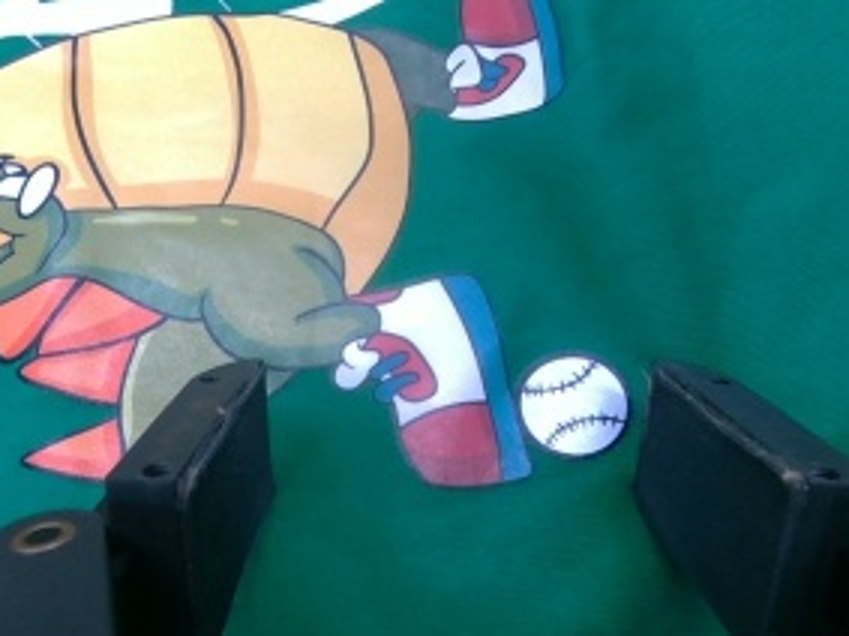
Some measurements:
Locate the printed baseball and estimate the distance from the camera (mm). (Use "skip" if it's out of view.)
(574, 403), 113 millimeters
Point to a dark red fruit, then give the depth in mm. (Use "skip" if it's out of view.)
skip
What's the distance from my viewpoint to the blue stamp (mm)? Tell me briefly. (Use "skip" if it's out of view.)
skip
